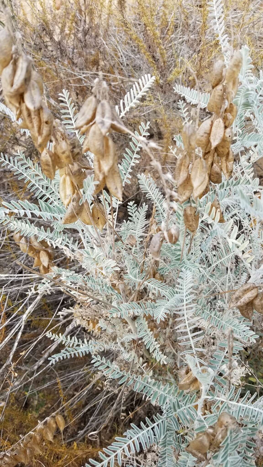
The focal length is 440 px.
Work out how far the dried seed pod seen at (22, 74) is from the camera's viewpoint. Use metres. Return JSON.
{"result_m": 0.323}
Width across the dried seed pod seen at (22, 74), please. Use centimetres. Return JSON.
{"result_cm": 1.2}
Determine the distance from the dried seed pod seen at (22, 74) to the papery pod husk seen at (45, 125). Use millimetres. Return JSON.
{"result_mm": 41}
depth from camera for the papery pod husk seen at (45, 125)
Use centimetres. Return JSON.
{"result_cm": 34.2}
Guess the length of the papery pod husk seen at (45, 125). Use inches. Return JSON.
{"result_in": 1.2}
